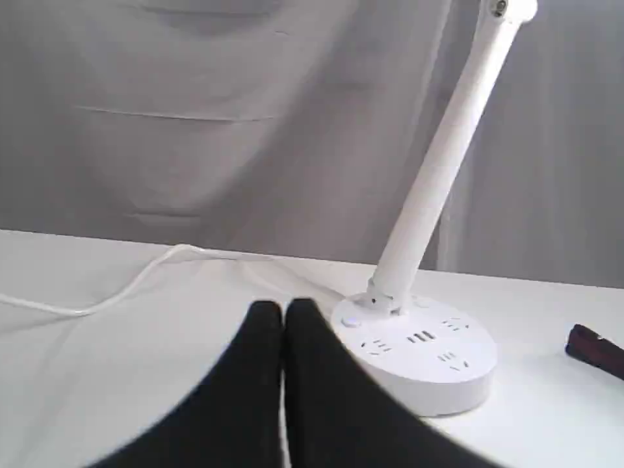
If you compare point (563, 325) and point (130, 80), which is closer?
point (563, 325)

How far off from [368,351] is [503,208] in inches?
43.30

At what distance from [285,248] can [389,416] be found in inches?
56.25

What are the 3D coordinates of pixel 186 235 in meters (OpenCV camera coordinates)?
(-0.324, 0.005, 1.499)

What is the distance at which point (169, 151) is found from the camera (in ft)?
4.712

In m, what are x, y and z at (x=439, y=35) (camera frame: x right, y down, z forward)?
(0.296, -0.461, 1.360)

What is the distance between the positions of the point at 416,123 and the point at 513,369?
37.58 inches

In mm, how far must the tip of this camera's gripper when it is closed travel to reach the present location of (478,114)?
358

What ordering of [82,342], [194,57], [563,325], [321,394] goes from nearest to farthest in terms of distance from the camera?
[321,394] → [82,342] → [563,325] → [194,57]

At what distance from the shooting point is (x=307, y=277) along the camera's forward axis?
665 millimetres

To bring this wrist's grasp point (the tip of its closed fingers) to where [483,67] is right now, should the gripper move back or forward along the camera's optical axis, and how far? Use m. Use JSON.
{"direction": "forward", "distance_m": 0.292}

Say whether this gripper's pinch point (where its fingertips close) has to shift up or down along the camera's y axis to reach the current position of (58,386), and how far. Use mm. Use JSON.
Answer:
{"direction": "down", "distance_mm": 93}

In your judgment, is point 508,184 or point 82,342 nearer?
point 82,342

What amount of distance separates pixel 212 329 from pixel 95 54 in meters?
1.060

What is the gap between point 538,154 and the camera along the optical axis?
144.3 centimetres

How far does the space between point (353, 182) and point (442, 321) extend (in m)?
0.927

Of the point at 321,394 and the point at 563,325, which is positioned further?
the point at 563,325

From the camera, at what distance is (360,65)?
1.379 metres

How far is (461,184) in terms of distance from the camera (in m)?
1.473

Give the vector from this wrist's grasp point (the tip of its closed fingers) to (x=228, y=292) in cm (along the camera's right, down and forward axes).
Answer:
(-8.2, 3.9, 49.0)

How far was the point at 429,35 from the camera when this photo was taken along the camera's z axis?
1360 mm

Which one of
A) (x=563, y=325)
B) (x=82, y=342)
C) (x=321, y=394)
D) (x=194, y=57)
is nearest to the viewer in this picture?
(x=321, y=394)

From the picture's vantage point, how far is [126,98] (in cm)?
139.7

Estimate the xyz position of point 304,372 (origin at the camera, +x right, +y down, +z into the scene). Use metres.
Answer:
(-0.001, 0.020, 0.088)

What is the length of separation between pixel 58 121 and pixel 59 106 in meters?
0.037

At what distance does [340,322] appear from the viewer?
1.723 ft

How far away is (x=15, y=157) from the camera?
1428 millimetres
